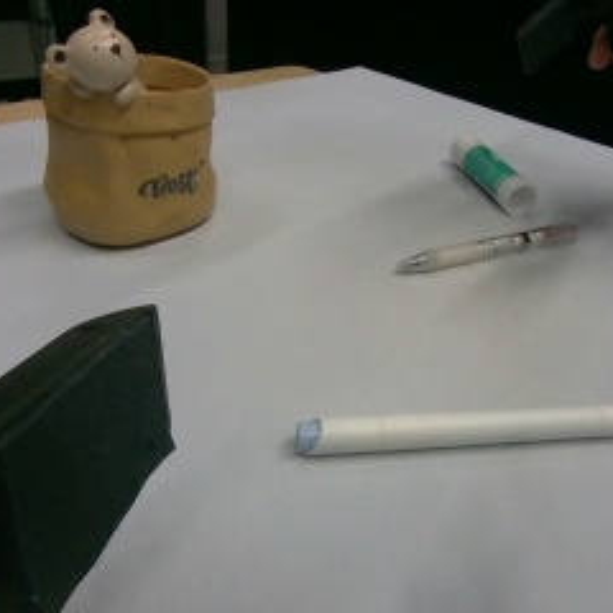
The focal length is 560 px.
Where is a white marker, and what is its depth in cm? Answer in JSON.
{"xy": [471, 427], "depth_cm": 20.5}
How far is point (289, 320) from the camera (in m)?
0.256
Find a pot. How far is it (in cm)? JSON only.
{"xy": [126, 151], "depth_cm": 25.4}
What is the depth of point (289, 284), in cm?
27.9
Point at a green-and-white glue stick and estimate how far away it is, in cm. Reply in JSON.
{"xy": [491, 174], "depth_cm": 40.1}
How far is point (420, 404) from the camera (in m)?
0.225
